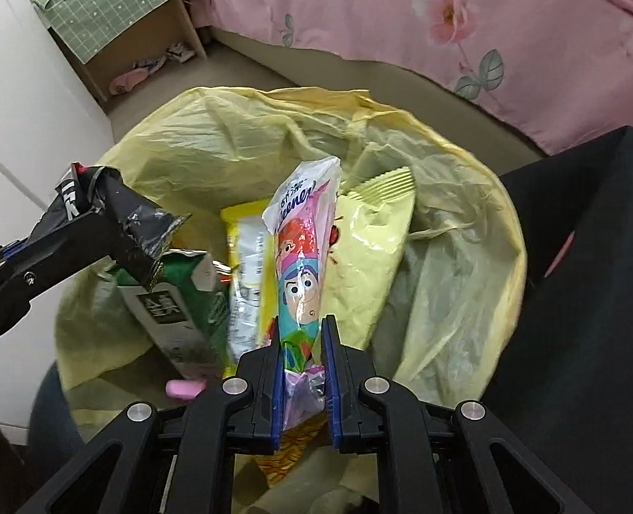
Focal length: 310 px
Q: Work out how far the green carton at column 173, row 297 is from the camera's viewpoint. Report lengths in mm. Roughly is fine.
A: 158 millimetres
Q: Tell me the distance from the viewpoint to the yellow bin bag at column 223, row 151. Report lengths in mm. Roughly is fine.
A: 164 millimetres
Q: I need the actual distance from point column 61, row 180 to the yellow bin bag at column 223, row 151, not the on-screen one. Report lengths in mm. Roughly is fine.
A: 91 millimetres
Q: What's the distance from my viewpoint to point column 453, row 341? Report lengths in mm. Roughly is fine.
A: 96 millimetres
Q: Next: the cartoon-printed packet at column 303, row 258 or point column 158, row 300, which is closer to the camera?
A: the cartoon-printed packet at column 303, row 258
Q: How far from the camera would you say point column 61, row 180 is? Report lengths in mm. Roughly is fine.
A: 99 millimetres
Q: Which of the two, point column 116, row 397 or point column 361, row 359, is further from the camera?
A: point column 116, row 397
